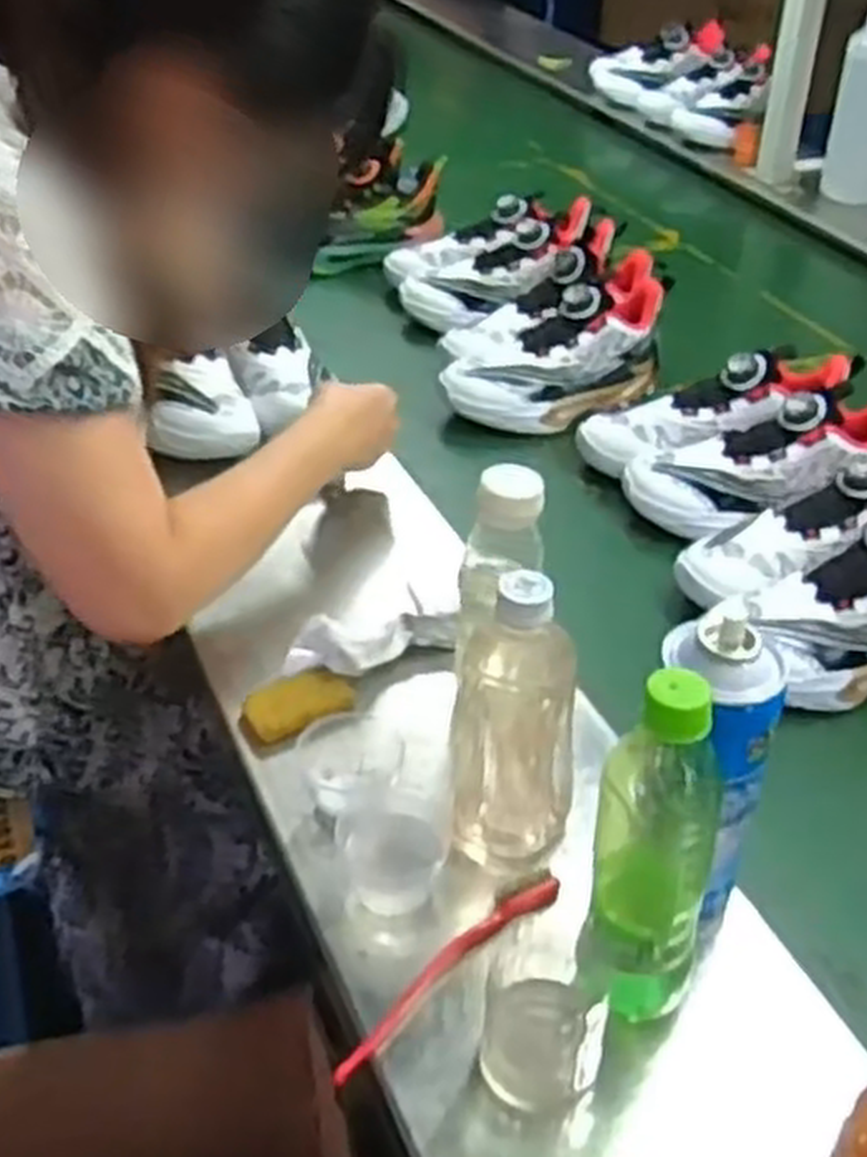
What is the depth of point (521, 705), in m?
0.643
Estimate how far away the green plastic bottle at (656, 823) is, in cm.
57.4
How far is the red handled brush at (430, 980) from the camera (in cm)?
63.6
